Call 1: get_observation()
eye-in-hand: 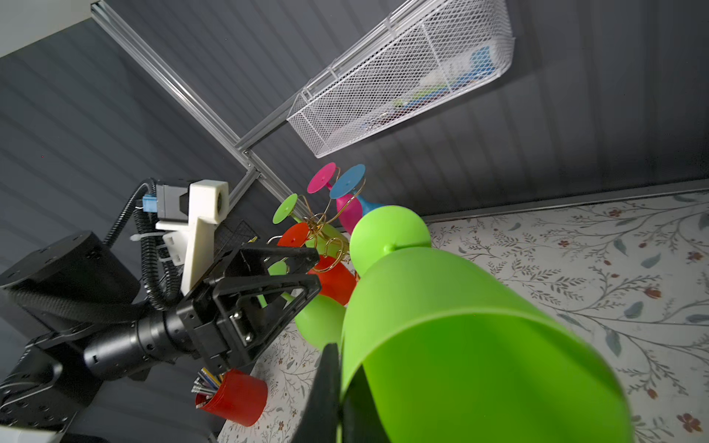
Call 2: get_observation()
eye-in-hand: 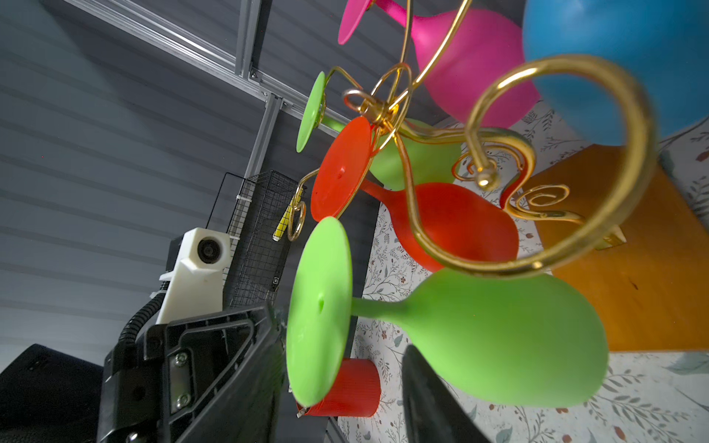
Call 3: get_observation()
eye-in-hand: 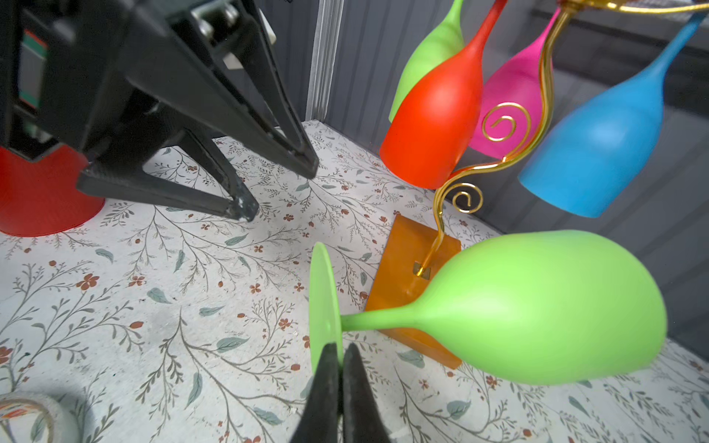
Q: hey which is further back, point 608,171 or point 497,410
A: Point 497,410.
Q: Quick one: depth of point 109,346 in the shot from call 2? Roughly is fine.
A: 49 centimeters.
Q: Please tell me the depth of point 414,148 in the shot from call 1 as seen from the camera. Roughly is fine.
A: 60 centimeters.
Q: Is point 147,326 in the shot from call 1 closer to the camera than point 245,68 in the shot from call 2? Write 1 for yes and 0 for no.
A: 1
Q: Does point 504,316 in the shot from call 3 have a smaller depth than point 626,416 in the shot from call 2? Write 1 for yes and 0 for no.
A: 1
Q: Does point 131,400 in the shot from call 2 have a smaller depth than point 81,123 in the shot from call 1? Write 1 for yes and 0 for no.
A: 1
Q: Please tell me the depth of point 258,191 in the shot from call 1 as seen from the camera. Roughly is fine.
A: 95 centimeters.
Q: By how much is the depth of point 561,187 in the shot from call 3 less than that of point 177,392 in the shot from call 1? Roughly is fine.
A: 49 centimeters.
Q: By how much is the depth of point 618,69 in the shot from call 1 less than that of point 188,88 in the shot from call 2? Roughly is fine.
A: 22 centimeters.
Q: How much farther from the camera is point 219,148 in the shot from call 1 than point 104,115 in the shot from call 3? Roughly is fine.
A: 78 centimeters.
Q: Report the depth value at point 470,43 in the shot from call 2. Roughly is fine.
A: 19 centimeters.
